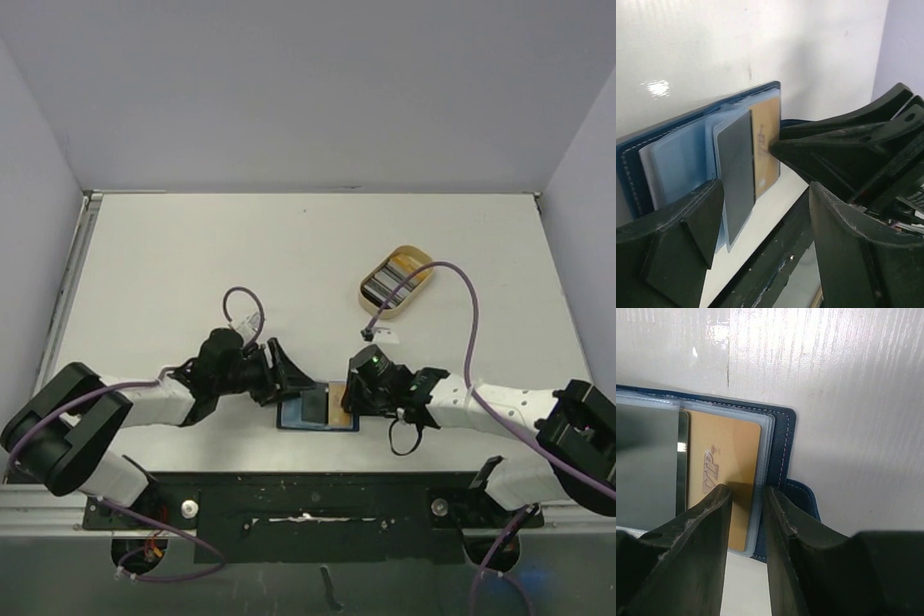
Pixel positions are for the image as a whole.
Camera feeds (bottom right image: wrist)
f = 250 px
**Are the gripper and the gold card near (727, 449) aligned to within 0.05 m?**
yes

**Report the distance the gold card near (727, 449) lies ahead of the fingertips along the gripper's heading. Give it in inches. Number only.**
0.6

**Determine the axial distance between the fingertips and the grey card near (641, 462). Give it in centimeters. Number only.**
2.0

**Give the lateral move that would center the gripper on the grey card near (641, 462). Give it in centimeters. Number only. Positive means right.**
-6.9

